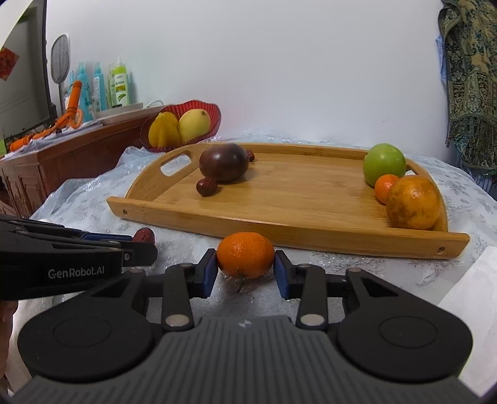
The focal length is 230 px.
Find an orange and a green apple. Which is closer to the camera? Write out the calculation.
Orange: at (245, 255), depth: about 12.7 cm
Green apple: at (384, 159), depth: about 23.6 cm
Depths: 12.7 < 23.6
Answer: orange
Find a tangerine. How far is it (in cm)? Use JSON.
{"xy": [385, 181], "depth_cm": 21.8}
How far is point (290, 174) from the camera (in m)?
0.320
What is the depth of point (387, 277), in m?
0.149
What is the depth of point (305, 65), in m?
0.593
